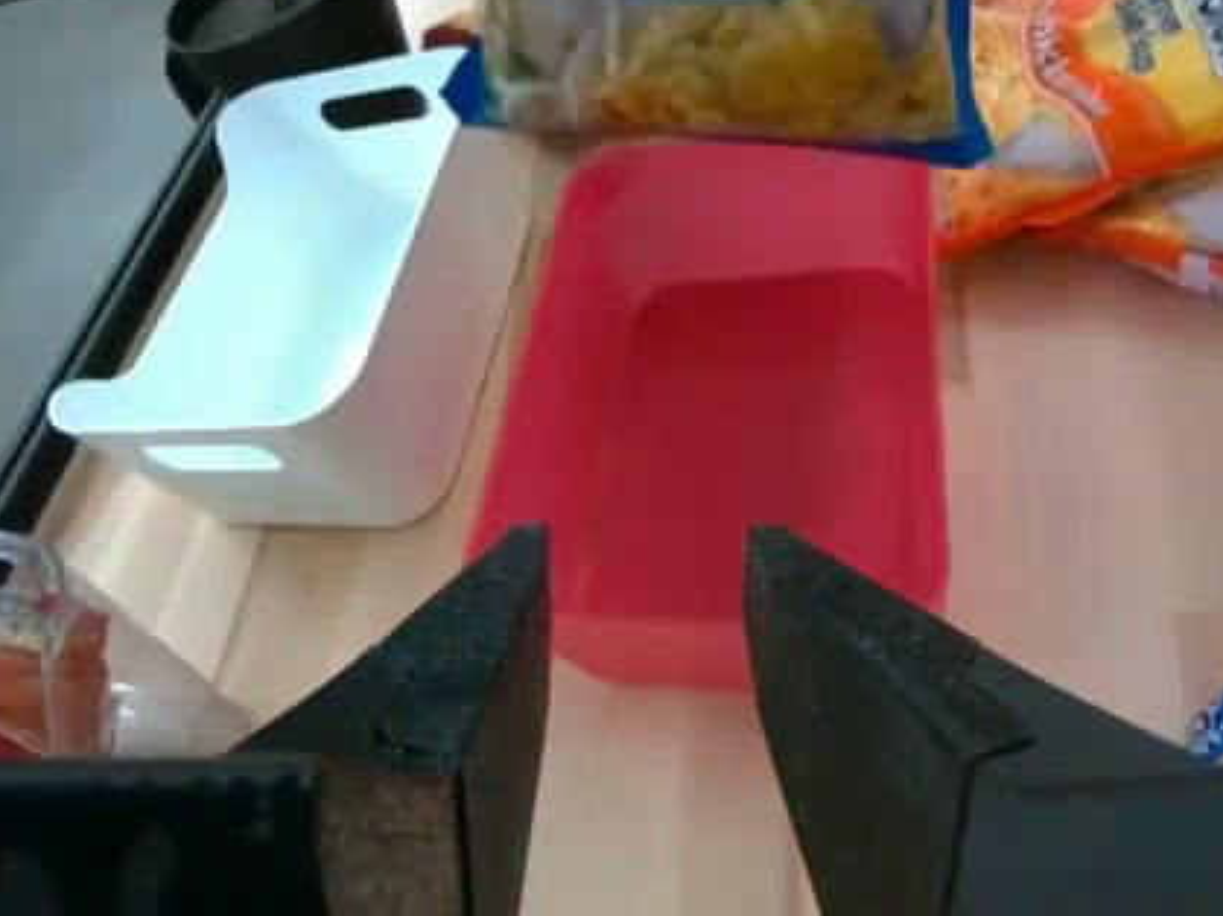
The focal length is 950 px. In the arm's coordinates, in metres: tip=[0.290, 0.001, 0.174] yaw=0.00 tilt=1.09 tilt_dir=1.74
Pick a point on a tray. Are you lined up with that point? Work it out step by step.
Tray: pixel (745, 421)
Spot straight below the gripper: (826, 915)
Error right in the image: about 0.000 m
Error up in the image: about 0.158 m
Image right, in the arm's axes = (cos(yaw), sin(yaw)) = (cos(0.00), sin(0.00)) = (1.000, 0.000)
Image up, in the arm's axes = (-sin(yaw), cos(yaw)) = (0.000, 1.000)
Move = error right * image right + error up * image up = 0.000 * (1.000, 0.000) + 0.158 * (0.000, 1.000) = (0.000, 0.158) m
New position = tip + move = (0.290, 0.001) + (0.000, 0.158) = (0.290, 0.159) m
Distance to move = sqrt(0.000^2 + 0.158^2) = 0.158 m
Lined up (within 0.02 m)? 0.158 >= 0.02, so no
